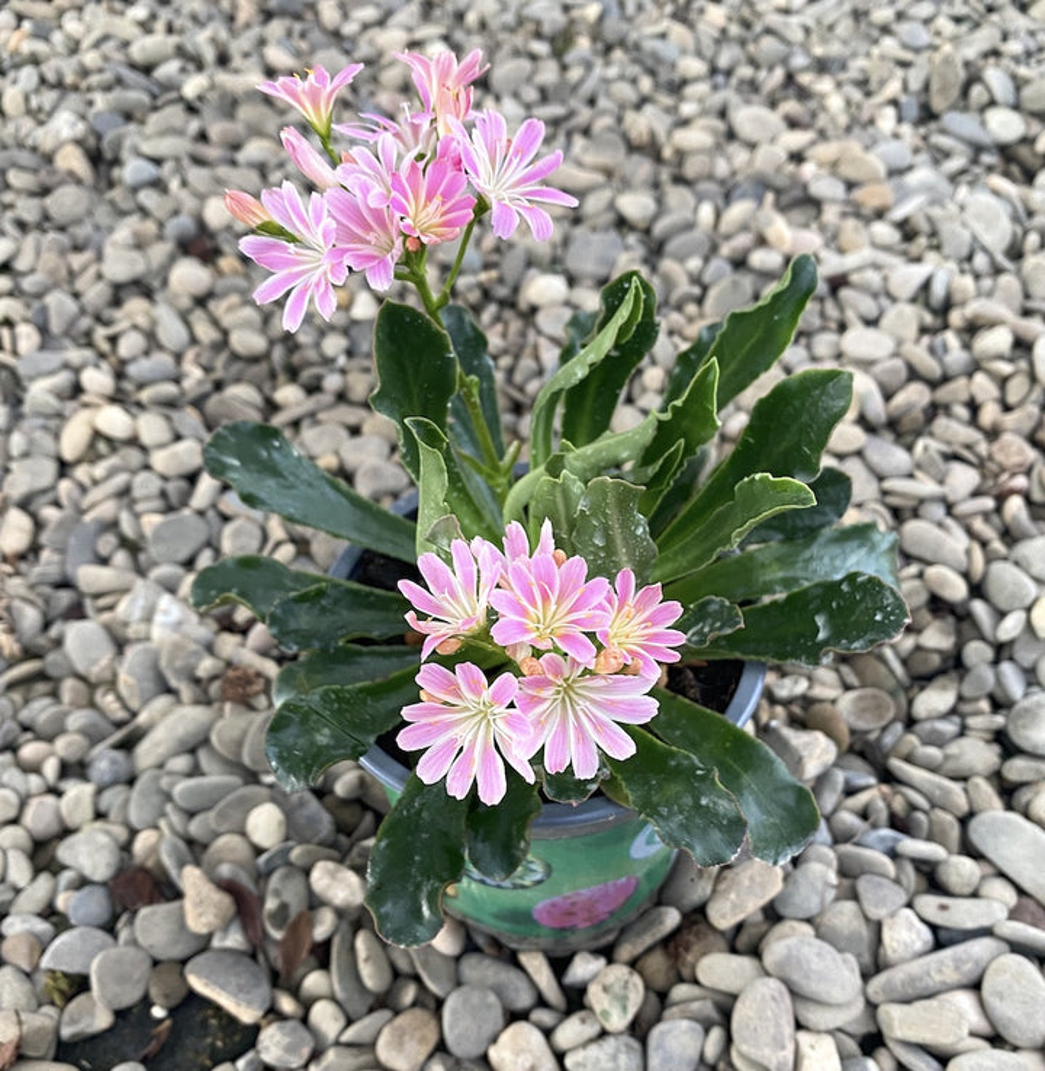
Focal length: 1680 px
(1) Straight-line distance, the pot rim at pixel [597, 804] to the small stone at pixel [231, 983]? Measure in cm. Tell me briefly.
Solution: I get 16.2 cm.
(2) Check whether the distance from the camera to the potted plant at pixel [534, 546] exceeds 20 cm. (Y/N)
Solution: Y
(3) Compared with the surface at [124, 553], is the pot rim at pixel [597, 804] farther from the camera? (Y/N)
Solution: N
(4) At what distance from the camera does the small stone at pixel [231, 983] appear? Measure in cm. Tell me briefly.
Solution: 57.7 cm, roughly.
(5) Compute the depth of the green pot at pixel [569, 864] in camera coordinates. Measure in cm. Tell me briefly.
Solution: About 52.3 cm from the camera.
